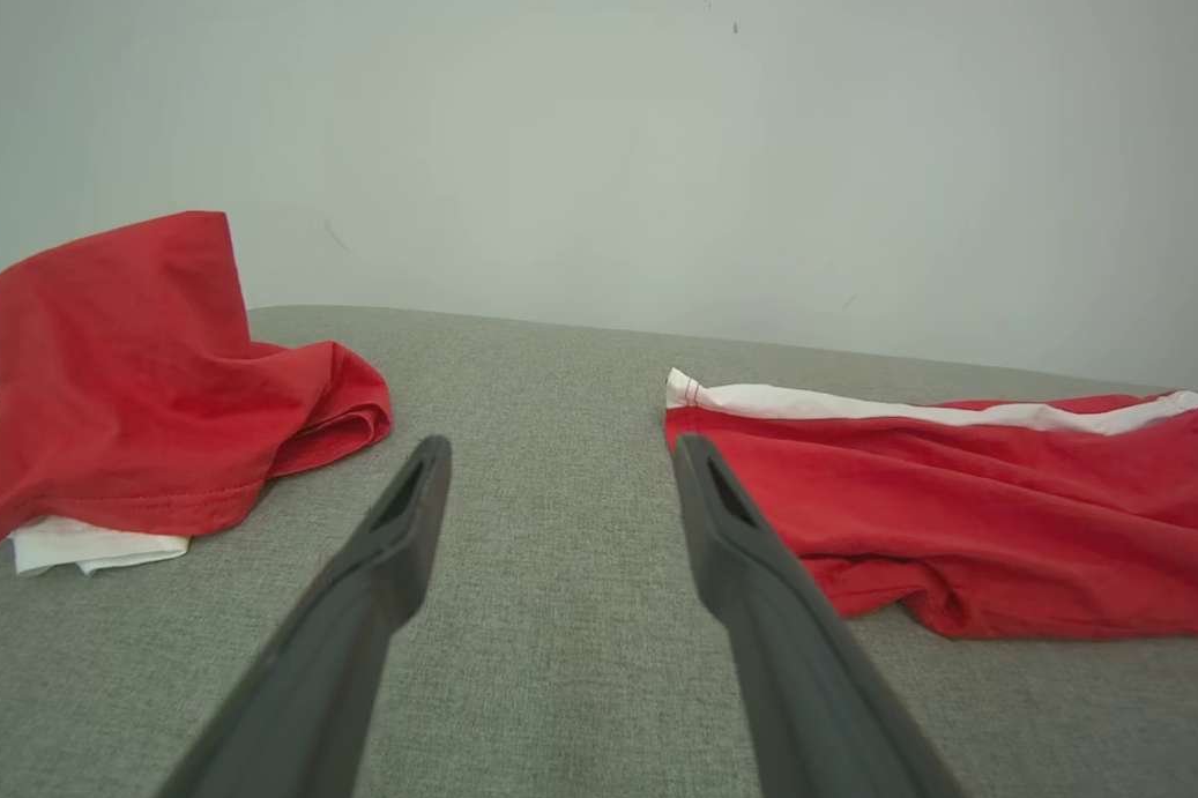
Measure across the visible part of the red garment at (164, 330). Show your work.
True size ≈ 12.6 cm
Edges: (159, 218), (173, 533)
Apparent size = √((173 - 159)² + (533 - 218)²) = 315 px
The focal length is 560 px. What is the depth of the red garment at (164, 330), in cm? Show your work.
Depth = focal length × true size / apparent size = 560 × 12.6 / 315 = 22.4 cm
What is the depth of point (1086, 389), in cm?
40.7
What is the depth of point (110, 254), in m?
0.217
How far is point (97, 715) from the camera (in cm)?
16.5
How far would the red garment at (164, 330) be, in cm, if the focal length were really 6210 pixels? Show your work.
Depth = focal length × true size / apparent size = 6210 × 12.6 / 315 = 248.4 cm
